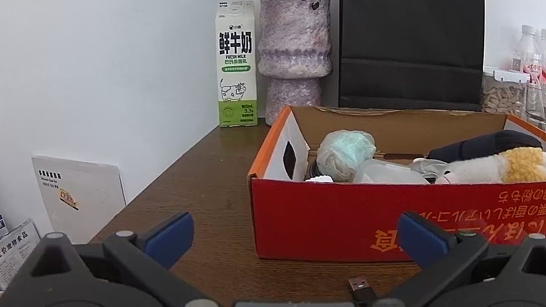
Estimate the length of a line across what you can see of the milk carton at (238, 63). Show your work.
Actual size ≈ 6.7 cm
Edges: (217, 64), (255, 63)
Size in pixels = √((255 − 217)² + (64 − 63)²) = 38 px
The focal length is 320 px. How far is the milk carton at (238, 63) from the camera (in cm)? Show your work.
Distance = focal length × actual size / size in pixels = 320 × 6.7 / 38 = 56.4 cm
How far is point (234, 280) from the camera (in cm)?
20.8
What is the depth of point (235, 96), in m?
0.560
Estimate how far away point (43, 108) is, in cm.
74.4
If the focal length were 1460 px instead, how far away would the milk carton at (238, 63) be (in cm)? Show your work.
Distance = focal length × actual size / size in pixels = 1460 × 6.7 / 38 = 257.4 cm
